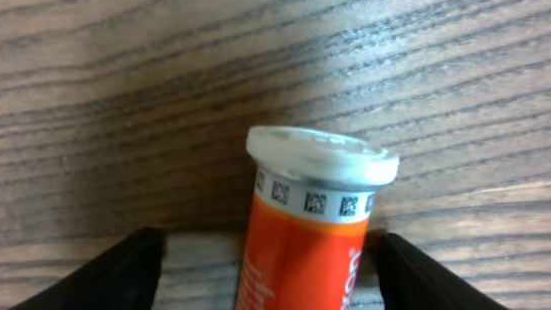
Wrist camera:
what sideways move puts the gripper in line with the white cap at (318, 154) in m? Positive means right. 0.011
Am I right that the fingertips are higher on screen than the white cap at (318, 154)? no
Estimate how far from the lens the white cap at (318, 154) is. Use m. 0.063
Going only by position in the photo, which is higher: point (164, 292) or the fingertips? the fingertips
